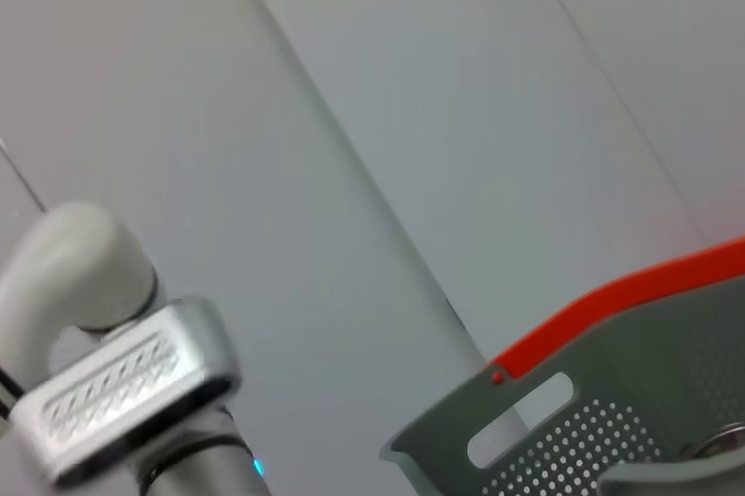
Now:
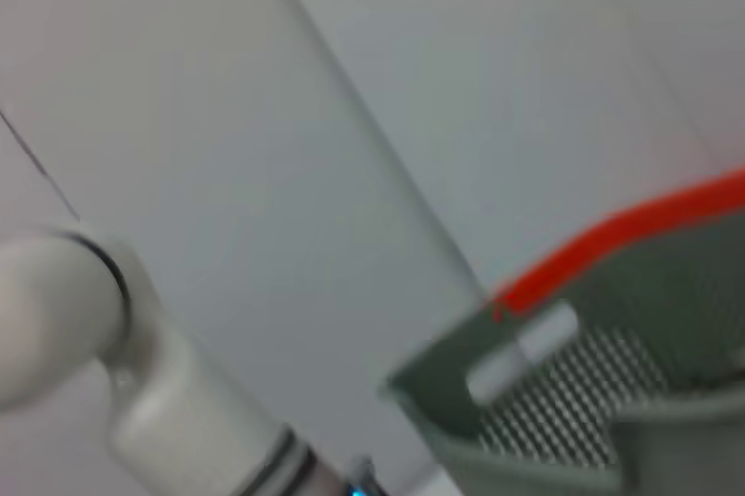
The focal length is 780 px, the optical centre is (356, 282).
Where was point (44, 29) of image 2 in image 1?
[64, 94]
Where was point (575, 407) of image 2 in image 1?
[569, 471]
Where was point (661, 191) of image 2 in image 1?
[652, 263]
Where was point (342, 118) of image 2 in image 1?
[346, 184]
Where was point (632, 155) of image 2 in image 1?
[624, 228]
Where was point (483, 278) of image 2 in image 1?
[480, 342]
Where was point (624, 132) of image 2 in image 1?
[616, 206]
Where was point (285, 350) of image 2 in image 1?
[285, 409]
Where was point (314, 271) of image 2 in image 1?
[315, 332]
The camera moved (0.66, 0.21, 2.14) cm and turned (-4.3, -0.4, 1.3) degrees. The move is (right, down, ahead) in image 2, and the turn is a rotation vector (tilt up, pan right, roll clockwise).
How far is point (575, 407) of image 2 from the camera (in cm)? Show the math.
Same point in image 1: (569, 471)
Lens distortion: small
With the camera's turn undone = (569, 471) rotated by (4.3, 0.4, -1.3) degrees = (575, 405)
Disparity in y = 405 − 407 = -2 px, too small to triangulate
Estimated depth ≈ 59.2 cm
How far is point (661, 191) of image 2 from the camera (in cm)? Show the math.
Same point in image 1: (652, 263)
Lens distortion: small
With the camera's turn undone = (652, 263) rotated by (4.3, 0.4, -1.3) degrees = (659, 197)
Disparity in y = 197 − 191 = 6 px, too small to triangulate
Estimated depth ≈ 62.7 cm
